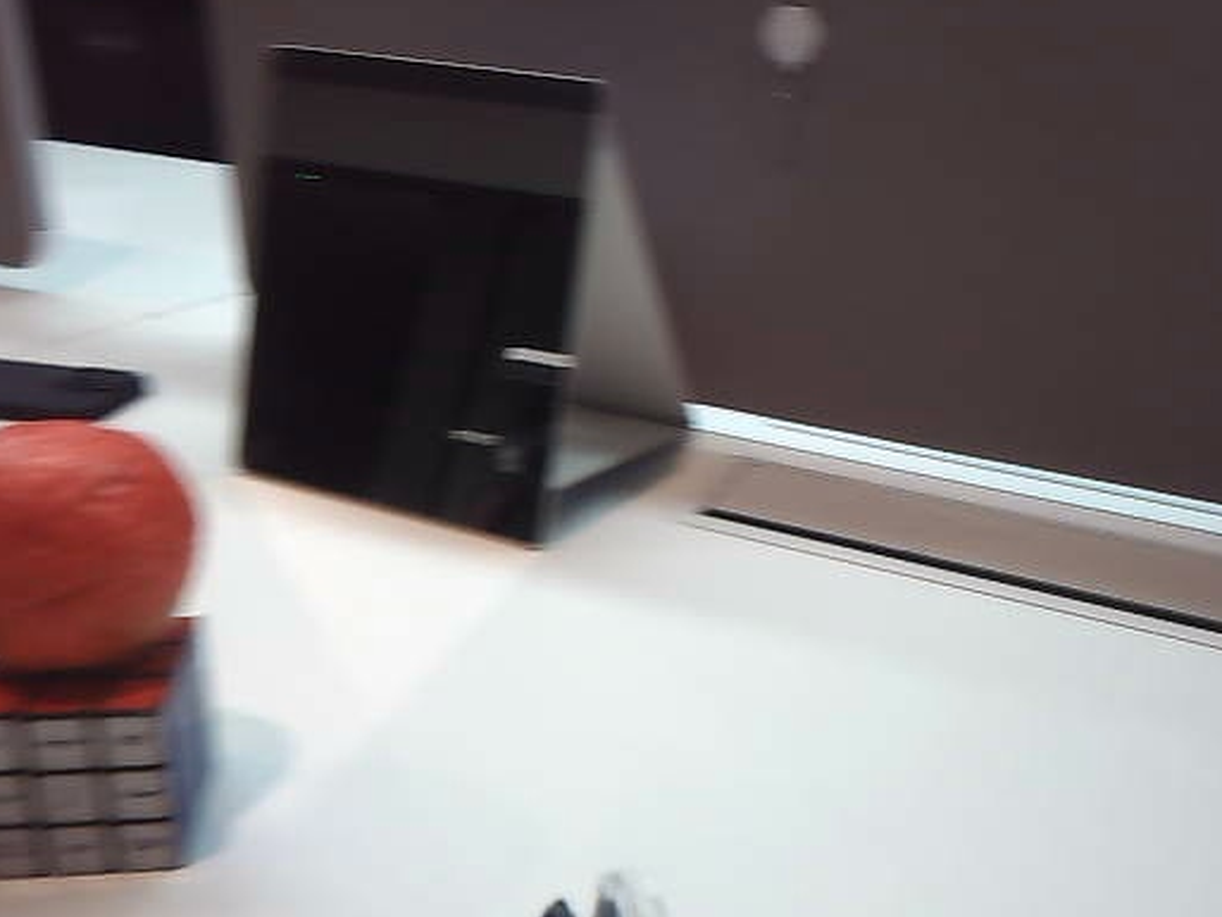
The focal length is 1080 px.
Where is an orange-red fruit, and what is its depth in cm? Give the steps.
Location: (60, 541)
Edges: (52, 422), (70, 664)
Apparent span = sqrt((70 - 52)^2 + (664 - 422)^2) = 243 px
Real span: about 6.9 cm
Distance from the camera = focal length * real span / apparent span = 1080 * 6.9 / 243 = 30.7 cm
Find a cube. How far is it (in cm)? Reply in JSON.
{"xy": [65, 770], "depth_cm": 30.9}
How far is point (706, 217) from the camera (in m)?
0.687
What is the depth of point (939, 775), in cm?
41.0
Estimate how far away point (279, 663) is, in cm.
44.1
